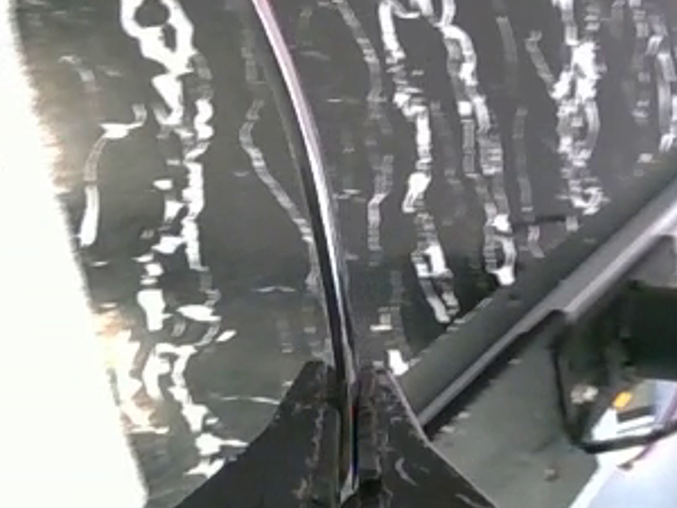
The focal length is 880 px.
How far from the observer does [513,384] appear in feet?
1.604

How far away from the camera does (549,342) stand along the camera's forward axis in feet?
1.703

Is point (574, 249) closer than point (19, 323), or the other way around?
point (19, 323)

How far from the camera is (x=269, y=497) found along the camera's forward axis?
0.089 metres

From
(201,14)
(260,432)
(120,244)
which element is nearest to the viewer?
(260,432)

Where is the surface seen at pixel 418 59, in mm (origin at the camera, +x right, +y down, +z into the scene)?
(38, -92, 417)

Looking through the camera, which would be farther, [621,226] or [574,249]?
[621,226]

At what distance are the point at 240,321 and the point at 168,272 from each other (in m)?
0.039

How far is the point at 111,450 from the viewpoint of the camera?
265 mm

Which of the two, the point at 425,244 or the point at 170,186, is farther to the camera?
the point at 425,244

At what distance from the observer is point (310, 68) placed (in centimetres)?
36.2

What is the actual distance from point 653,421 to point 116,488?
0.482 m

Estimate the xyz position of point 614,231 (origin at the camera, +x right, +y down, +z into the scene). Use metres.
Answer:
(0.189, -0.015, 0.597)

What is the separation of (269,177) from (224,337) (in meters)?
0.065

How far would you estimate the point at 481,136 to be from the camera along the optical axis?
462mm

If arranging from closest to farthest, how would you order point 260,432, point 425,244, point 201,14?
point 260,432 < point 201,14 < point 425,244

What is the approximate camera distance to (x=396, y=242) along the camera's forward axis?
409mm

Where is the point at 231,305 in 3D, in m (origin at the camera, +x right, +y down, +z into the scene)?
(-0.040, 0.020, 0.332)

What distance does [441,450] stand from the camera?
10.3cm

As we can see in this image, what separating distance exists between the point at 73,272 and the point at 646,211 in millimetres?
491

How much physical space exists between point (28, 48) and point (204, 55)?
6.9cm

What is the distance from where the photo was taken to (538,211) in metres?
0.512

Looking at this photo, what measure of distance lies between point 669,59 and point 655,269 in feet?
0.536
